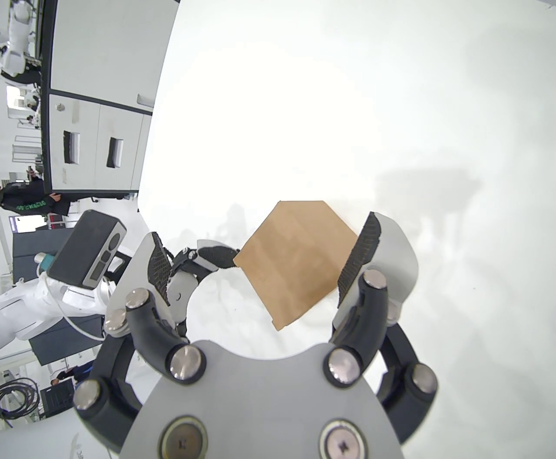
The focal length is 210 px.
The z-distance from the camera to the small pale tag @ (145, 101) is 68 cm.
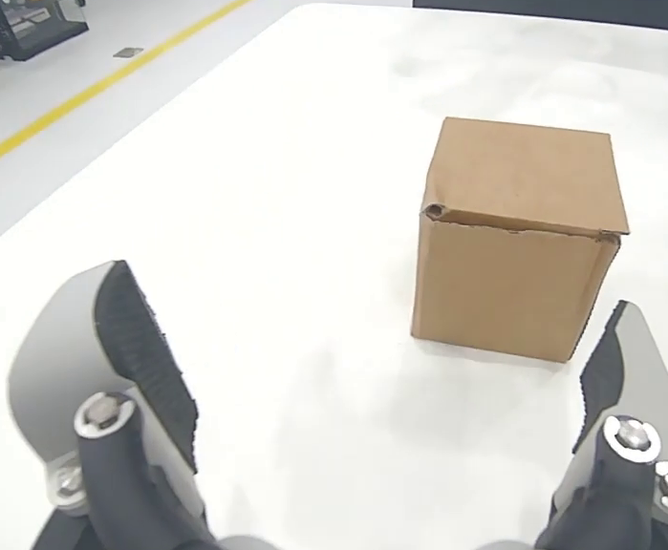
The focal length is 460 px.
The z-distance from the camera to the carton @ (516, 241) is 18 cm.
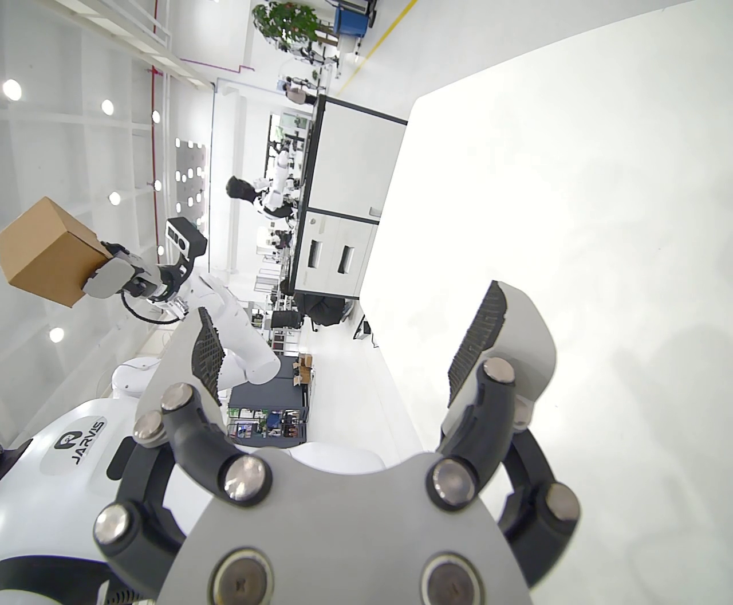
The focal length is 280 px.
The z-distance from the camera to pixel (474, 12) is 160 cm.
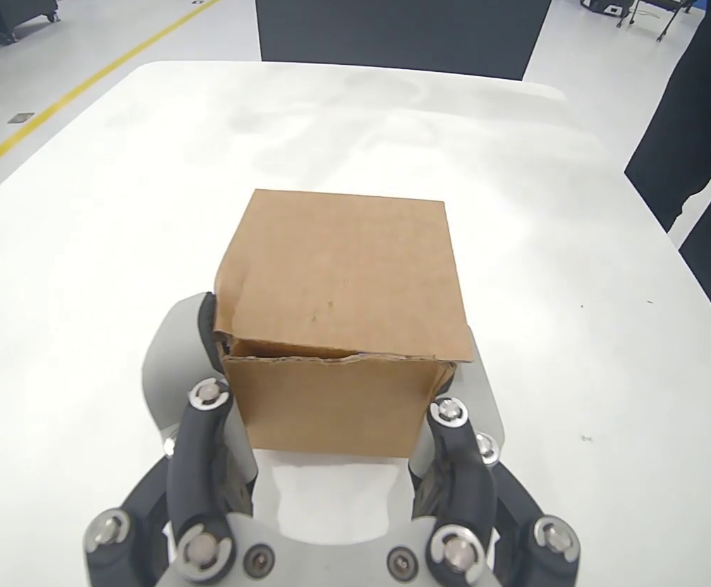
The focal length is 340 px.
The z-distance from the camera to the brown carton @ (341, 268) is 12 cm.
